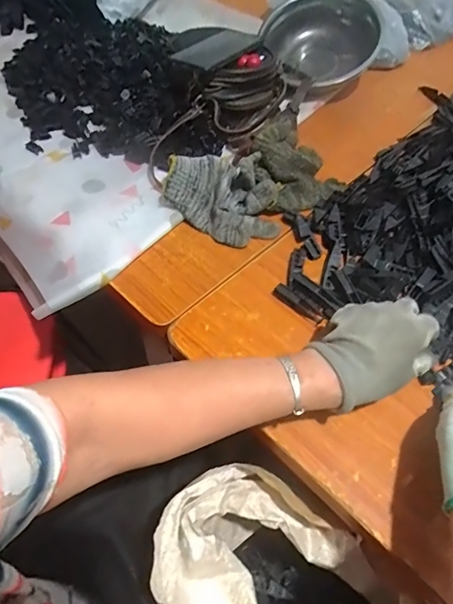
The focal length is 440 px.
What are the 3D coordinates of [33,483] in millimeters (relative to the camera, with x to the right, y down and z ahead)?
(-110, 103, 249)

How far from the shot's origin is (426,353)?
1.463 feet

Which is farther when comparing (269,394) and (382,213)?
(382,213)

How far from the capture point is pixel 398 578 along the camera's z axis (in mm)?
450

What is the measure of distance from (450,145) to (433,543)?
1.754 ft

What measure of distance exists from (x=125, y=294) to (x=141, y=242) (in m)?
0.079

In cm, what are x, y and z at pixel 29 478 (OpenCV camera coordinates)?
(-11.0, 9.9, 24.5)

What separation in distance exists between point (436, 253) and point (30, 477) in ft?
1.575

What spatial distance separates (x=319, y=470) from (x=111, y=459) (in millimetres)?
196

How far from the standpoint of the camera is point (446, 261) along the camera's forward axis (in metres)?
0.523

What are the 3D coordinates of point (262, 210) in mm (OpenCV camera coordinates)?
(47, -120, 575)

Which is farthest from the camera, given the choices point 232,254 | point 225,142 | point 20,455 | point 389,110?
point 389,110

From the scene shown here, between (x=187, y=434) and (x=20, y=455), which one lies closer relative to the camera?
(x=20, y=455)

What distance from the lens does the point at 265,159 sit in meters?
0.605

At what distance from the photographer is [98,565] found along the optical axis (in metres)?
0.457

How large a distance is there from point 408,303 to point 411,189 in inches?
8.82

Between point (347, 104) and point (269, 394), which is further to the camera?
point (347, 104)

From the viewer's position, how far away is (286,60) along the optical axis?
785 mm

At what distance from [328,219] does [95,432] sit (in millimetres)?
395

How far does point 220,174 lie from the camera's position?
572 millimetres

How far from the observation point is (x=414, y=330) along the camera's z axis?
15.90 inches

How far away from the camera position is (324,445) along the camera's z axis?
0.423 m

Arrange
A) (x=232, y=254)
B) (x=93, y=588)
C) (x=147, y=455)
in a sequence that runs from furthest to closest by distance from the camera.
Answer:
(x=232, y=254)
(x=93, y=588)
(x=147, y=455)
